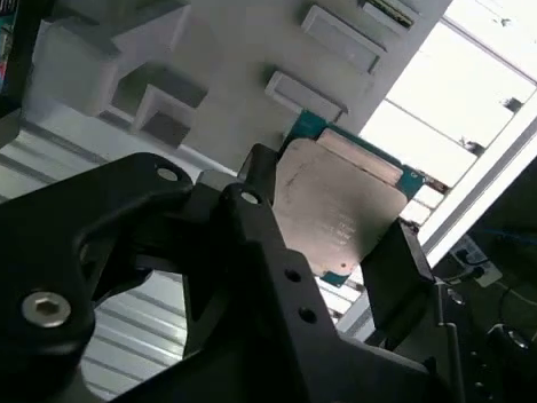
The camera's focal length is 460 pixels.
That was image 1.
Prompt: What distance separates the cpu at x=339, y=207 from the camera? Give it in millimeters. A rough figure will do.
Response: 148

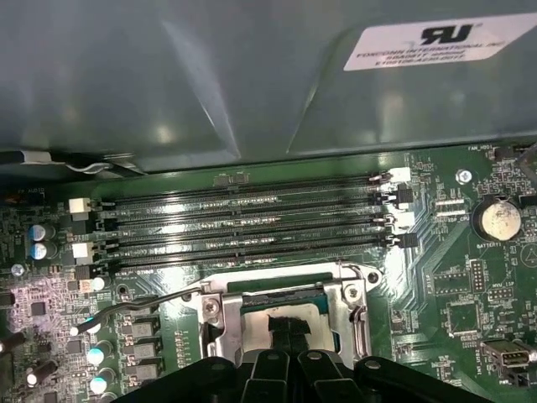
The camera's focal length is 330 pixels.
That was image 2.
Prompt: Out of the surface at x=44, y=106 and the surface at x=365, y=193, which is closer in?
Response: surface at x=44, y=106

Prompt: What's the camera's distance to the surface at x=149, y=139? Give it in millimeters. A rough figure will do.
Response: 121

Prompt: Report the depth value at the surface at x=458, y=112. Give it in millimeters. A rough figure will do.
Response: 111

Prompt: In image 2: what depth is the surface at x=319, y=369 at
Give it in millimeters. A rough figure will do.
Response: 110

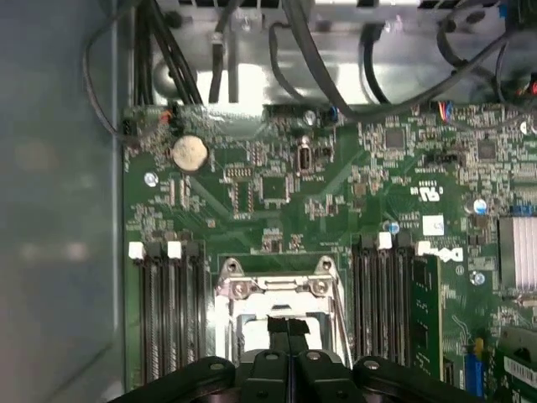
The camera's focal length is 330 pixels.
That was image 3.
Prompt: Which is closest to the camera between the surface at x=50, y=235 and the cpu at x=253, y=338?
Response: surface at x=50, y=235

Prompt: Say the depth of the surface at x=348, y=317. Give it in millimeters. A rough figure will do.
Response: 198

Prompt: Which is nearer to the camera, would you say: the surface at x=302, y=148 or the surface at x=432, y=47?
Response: surface at x=302, y=148

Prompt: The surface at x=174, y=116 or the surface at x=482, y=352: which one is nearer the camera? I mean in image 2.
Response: surface at x=174, y=116

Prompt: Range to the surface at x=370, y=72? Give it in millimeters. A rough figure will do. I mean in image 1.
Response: 296

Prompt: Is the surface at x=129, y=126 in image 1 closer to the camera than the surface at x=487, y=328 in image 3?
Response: no

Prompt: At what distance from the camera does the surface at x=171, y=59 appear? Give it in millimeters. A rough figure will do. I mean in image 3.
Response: 207

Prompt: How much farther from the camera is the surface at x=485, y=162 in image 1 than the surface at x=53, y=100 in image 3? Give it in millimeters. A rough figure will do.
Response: 203

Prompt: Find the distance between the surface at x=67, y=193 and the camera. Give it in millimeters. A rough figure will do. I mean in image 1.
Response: 88

